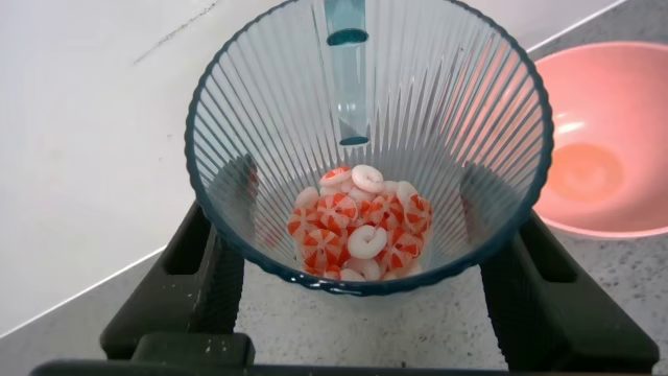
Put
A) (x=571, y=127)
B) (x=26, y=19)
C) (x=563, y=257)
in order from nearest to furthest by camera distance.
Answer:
(x=563, y=257), (x=26, y=19), (x=571, y=127)

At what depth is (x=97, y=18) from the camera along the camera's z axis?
229 millimetres

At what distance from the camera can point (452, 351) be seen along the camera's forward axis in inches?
10.84

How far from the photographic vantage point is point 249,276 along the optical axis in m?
0.40

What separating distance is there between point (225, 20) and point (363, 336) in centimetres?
29.2

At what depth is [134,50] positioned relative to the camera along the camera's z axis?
9.87 inches

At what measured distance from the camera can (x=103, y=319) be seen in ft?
1.62

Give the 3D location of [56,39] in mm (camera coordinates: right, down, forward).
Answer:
(-190, -104, 234)

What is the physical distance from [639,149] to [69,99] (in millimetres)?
451

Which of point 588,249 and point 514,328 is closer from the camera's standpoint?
point 514,328

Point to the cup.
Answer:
(367, 94)

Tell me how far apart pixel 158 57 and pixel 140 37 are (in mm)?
19

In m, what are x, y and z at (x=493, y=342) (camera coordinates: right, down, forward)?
(0.131, 0.123, 0.265)

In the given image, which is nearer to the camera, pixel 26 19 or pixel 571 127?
pixel 26 19

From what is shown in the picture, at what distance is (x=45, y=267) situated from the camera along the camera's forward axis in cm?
46.4

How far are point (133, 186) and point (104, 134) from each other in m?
0.09

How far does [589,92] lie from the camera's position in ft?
0.85

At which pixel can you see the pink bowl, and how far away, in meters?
[600, 157], 0.273 meters

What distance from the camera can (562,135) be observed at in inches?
11.29
